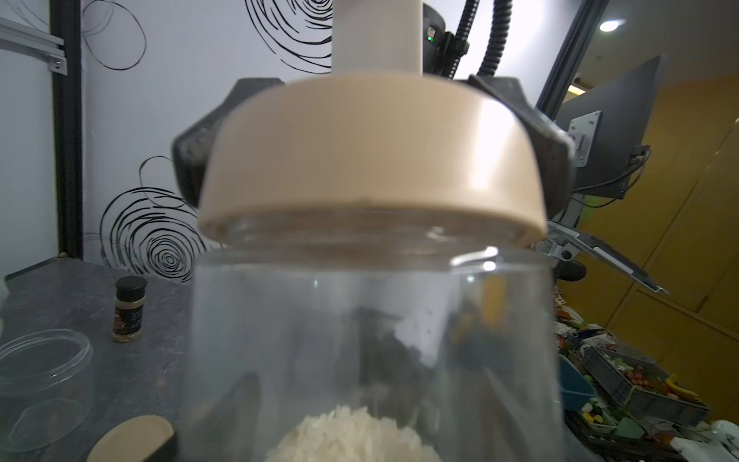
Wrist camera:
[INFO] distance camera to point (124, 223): 64 cm
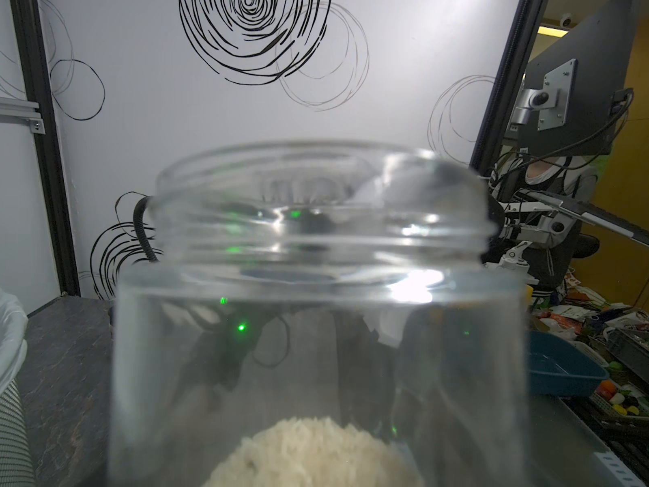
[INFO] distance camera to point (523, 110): 62 cm
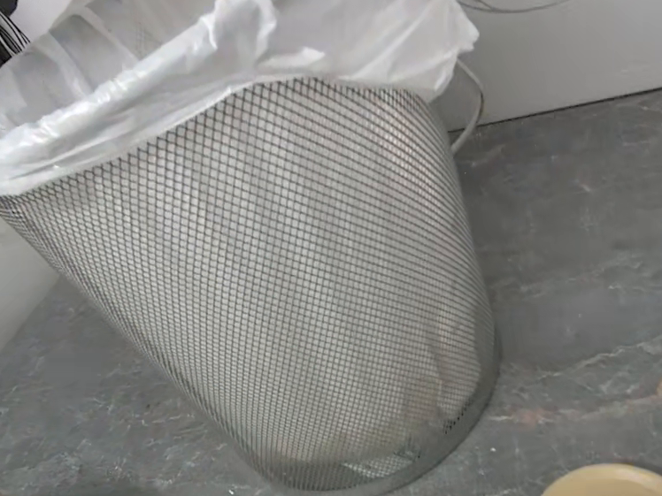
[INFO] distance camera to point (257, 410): 33 cm
